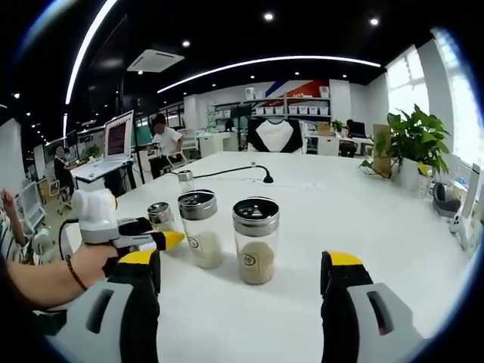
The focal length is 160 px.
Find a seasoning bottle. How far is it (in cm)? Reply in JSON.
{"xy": [255, 213], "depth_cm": 16.6}
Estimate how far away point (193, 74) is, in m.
3.635
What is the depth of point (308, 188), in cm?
49.8
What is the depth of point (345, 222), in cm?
30.2
